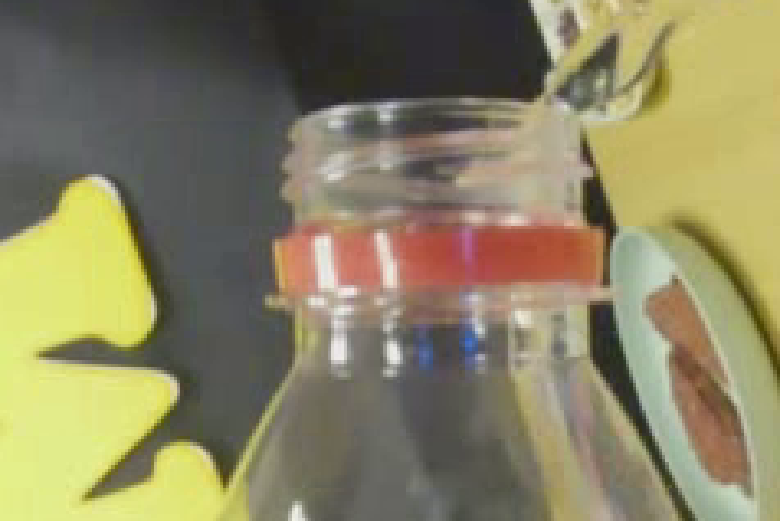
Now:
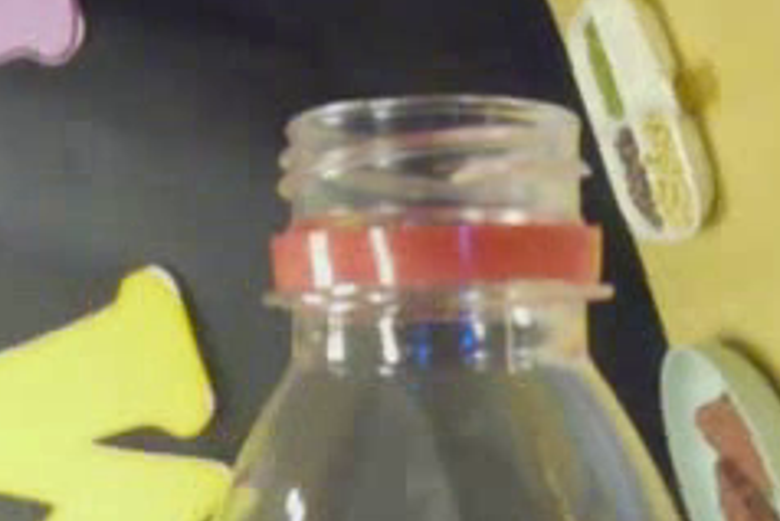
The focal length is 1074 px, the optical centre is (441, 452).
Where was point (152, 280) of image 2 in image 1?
[93, 189]
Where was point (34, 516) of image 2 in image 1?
out of view
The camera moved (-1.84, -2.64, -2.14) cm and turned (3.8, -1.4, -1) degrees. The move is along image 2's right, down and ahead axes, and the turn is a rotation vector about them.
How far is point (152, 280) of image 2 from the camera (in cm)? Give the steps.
Same point in image 1: (93, 189)
Lens distortion: too large to triangulate
Depth by eye ≈ 83.5 cm
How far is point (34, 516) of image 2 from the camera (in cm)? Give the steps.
Same point in image 1: out of view, so can't triangulate
Depth by eye ≈ 87.0 cm
